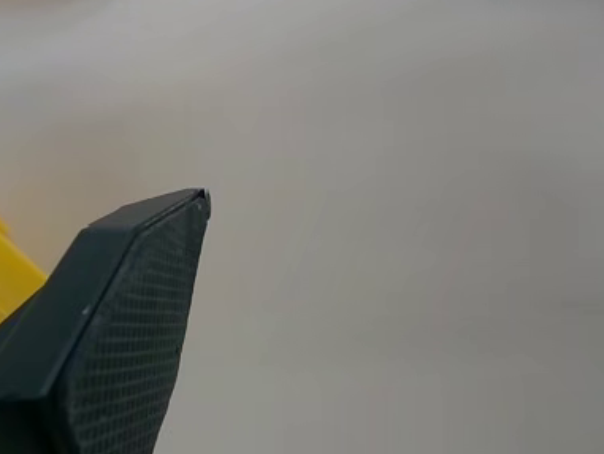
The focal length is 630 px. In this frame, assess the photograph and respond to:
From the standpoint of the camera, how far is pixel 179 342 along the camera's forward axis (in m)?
0.09

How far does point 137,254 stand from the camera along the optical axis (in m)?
0.07

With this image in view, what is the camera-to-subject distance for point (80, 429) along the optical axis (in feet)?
0.21

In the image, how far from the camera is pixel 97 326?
0.217 feet

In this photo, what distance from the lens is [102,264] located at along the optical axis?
0.236 feet

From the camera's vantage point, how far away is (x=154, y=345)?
0.08 meters

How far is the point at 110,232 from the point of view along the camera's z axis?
0.257 feet

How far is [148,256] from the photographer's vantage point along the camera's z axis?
78 mm

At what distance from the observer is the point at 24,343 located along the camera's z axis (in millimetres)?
64
